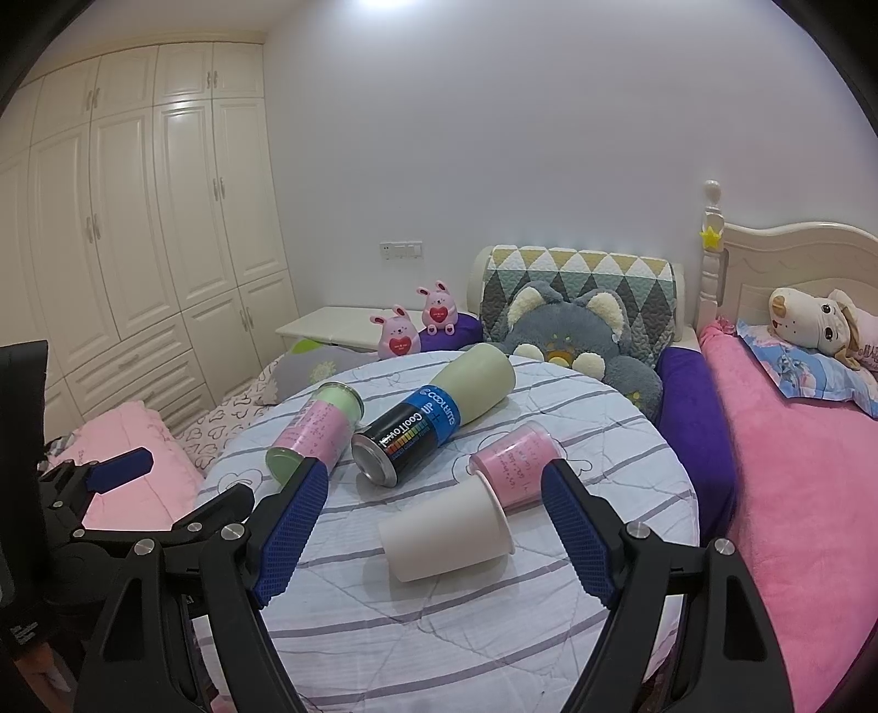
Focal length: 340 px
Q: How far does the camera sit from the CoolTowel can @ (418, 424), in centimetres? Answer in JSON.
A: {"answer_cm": 33.9}
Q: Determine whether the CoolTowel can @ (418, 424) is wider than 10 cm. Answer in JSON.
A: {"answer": false}
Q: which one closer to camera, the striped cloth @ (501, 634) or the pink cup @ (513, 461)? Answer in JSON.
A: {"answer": "striped cloth"}
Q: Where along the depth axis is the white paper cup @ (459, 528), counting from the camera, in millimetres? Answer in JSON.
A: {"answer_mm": 216}
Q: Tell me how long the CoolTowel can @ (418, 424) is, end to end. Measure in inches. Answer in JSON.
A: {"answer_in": 4.9}
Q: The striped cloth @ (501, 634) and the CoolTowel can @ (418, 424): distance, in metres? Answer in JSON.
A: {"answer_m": 0.213}
